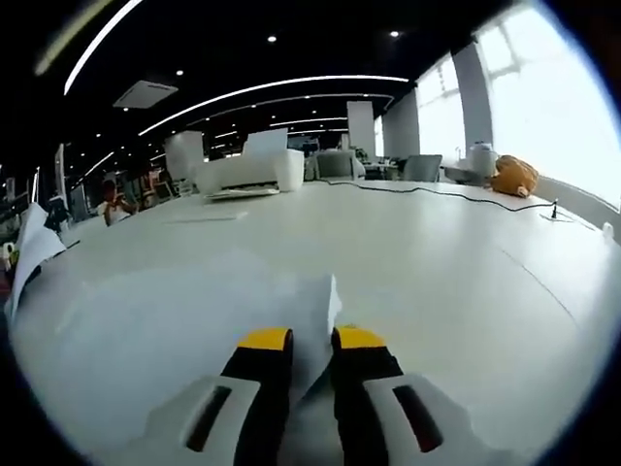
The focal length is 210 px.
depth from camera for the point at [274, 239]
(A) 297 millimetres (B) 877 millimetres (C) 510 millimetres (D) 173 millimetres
(A)
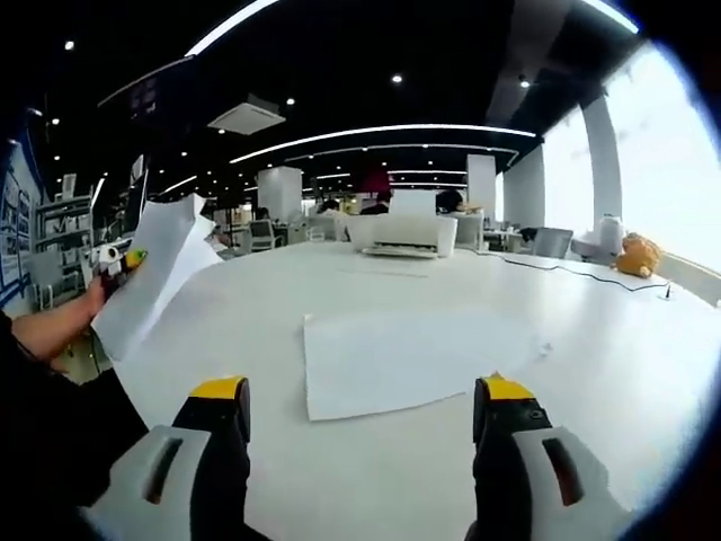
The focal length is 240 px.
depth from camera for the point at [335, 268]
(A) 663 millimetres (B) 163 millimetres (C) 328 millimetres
(A)
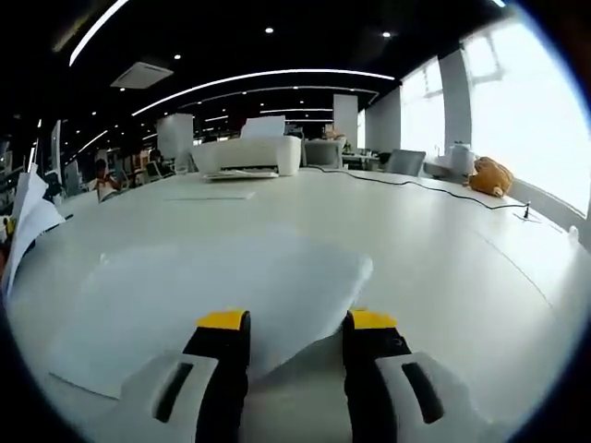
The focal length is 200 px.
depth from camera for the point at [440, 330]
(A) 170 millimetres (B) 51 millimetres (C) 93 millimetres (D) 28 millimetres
(C)
